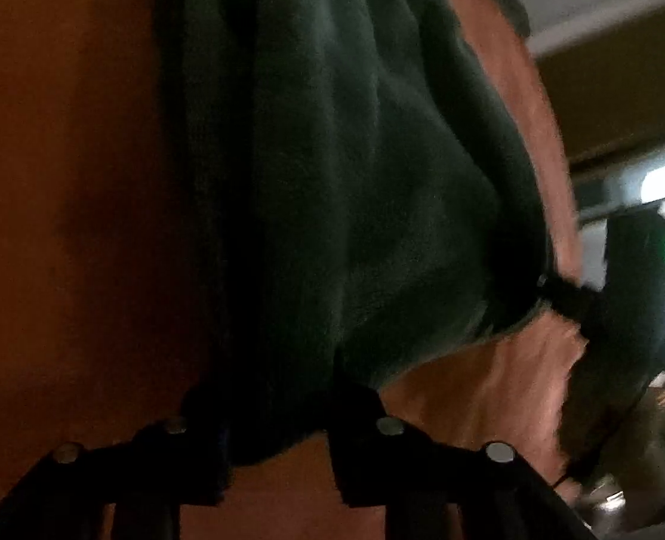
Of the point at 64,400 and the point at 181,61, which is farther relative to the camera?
the point at 181,61

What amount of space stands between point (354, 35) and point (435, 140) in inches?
3.07

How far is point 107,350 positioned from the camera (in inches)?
4.84

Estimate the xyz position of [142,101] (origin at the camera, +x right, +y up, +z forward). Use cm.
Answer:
(-8.7, 8.0, 14.3)

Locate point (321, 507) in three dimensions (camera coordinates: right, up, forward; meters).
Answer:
(-0.002, -0.145, 0.191)

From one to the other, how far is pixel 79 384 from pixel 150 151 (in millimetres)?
106

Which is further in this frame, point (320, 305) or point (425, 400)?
point (425, 400)

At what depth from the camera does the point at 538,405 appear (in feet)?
1.635

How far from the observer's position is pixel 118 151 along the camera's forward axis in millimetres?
134

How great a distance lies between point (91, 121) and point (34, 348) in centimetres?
10.0

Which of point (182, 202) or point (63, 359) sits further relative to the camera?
point (182, 202)

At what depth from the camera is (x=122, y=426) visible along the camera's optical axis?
12.2 cm

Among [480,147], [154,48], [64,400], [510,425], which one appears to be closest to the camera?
[64,400]

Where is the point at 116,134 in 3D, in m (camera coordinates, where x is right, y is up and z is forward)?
(-0.094, 0.060, 0.134)

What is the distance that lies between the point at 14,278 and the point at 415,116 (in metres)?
0.218

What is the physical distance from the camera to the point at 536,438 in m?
0.500

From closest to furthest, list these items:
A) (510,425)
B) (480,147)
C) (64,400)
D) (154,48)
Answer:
(64,400) < (154,48) < (480,147) < (510,425)

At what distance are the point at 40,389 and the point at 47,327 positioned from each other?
0.025 meters

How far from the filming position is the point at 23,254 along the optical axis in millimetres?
104

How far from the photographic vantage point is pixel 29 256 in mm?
105

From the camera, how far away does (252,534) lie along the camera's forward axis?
6.20 inches

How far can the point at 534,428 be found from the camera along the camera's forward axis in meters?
0.488

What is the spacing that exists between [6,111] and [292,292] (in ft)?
0.475
